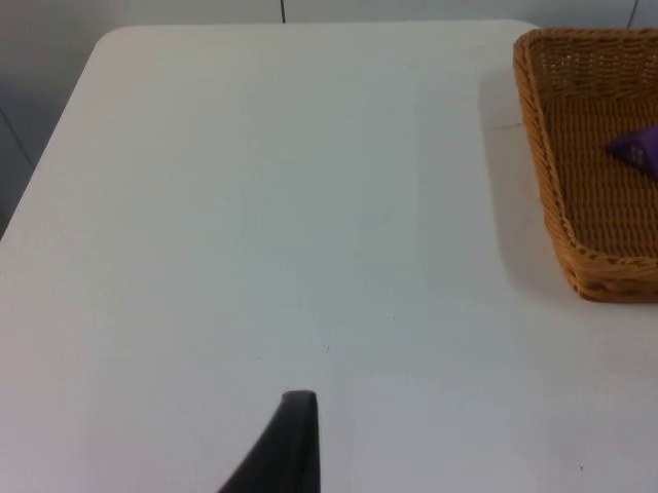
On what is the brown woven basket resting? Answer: On a white table
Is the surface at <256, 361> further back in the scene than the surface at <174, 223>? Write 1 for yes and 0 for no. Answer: 0
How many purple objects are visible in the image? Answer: There is one purple object visible.
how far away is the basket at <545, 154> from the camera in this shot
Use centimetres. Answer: 50.0cm
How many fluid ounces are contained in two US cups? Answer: Two US cups contain 16 US fluid ounces.
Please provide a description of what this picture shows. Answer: The picture shows a mostly bare white tabletop with a brown woven basket at the right edge holding a purple object, and a dark gripper finger at the bottom.
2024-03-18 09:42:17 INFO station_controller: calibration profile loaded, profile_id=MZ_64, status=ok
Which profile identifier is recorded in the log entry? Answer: MZ_64
